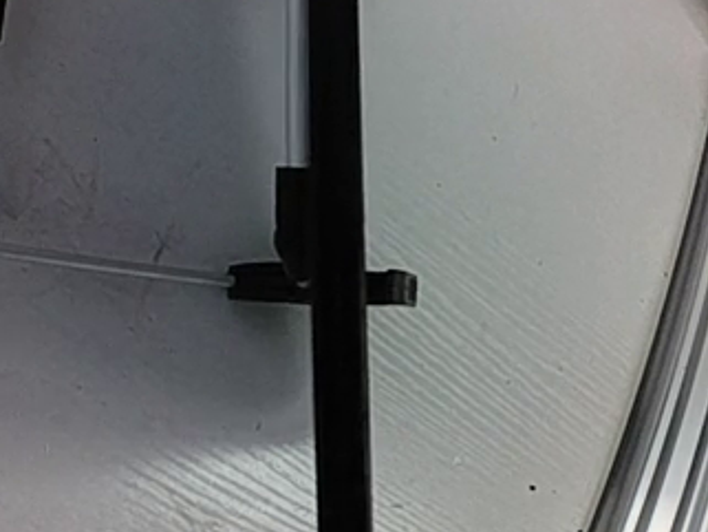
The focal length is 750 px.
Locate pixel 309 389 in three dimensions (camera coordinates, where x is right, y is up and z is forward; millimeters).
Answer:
(-17, -48, 290)

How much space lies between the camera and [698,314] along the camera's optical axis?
41.5cm

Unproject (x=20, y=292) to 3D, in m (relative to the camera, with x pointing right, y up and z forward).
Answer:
(-0.113, -0.010, 0.239)

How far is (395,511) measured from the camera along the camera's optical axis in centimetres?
30.0

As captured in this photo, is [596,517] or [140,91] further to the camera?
[596,517]

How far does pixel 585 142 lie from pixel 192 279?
239 millimetres

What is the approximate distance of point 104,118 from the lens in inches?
10.42

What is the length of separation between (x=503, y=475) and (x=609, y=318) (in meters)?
0.110

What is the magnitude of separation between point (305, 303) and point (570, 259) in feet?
0.530

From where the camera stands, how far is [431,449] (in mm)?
314

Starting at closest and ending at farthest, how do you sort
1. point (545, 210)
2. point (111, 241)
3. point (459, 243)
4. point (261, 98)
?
point (111, 241), point (261, 98), point (459, 243), point (545, 210)

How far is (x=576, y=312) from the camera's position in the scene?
0.374 metres

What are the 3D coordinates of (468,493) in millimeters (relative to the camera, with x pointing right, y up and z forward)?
(50, -101, 319)

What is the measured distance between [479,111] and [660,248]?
0.490 feet

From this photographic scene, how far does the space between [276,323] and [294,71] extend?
0.342 feet

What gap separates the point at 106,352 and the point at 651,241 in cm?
31.1

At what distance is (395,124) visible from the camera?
1.096 feet

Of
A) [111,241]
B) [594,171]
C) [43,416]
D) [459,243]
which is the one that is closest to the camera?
[43,416]

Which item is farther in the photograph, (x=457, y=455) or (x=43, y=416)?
(x=457, y=455)

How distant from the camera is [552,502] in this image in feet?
1.126

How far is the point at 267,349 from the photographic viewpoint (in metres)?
0.284

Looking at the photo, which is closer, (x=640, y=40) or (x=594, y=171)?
(x=594, y=171)

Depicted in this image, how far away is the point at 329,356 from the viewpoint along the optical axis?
0.079 meters
